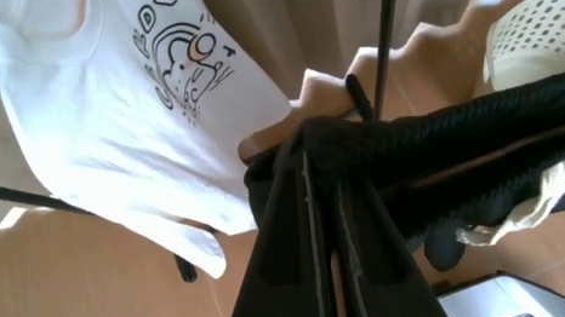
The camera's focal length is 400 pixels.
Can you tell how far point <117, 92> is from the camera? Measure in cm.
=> 39.8 cm
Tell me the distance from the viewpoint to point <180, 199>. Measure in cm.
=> 45.7 cm
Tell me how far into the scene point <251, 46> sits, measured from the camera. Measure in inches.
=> 35.9 in
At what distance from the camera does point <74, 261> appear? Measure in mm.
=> 1387 mm
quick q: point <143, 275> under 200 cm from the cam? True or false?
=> True
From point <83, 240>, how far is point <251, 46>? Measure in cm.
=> 98.4 cm
